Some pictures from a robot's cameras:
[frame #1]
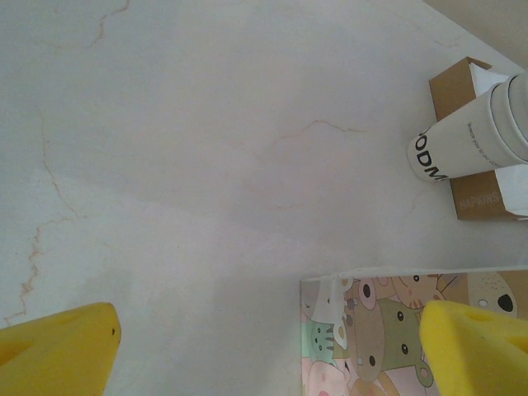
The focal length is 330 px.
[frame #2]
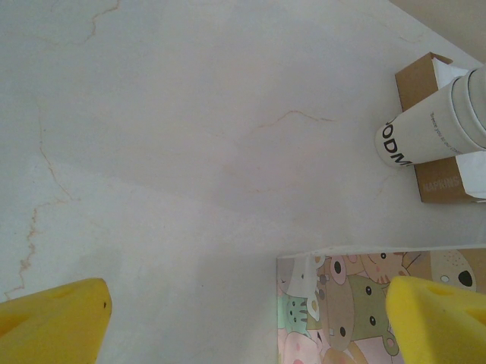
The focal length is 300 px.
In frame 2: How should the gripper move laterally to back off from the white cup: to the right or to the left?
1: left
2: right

1: left

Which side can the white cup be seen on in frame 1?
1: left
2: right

2: right

